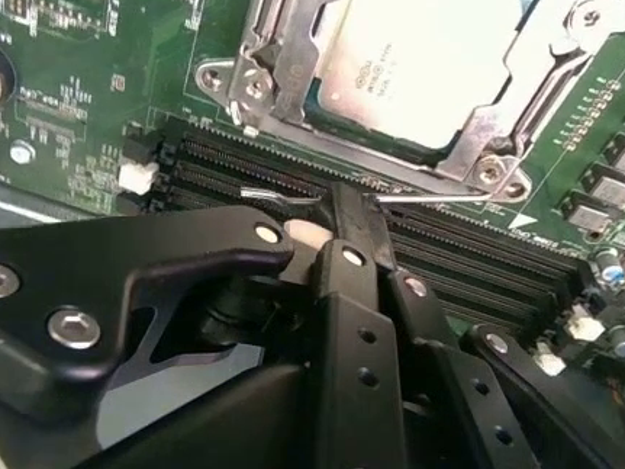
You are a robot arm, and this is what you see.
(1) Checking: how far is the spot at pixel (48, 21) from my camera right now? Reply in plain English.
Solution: 6.2 in.
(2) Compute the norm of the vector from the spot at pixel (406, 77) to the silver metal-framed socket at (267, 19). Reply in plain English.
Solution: Looks like 1.5 in.
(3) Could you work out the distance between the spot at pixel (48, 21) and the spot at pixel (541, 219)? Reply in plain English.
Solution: About 6.2 in, straight-line.
